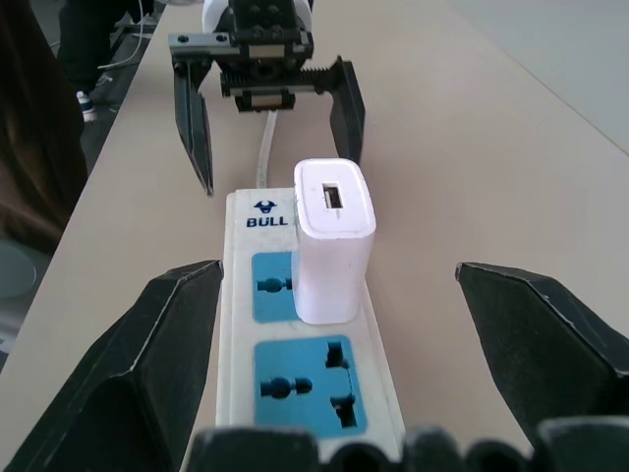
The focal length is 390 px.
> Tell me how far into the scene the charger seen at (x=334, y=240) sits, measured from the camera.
0.115 m
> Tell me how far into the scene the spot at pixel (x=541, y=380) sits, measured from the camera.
0.071 m
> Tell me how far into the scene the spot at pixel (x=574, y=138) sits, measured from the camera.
0.316 m
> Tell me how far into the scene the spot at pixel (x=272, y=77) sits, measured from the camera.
0.223 m
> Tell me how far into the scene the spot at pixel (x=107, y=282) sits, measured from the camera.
0.190 m
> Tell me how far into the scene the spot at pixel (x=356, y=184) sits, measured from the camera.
0.132 m
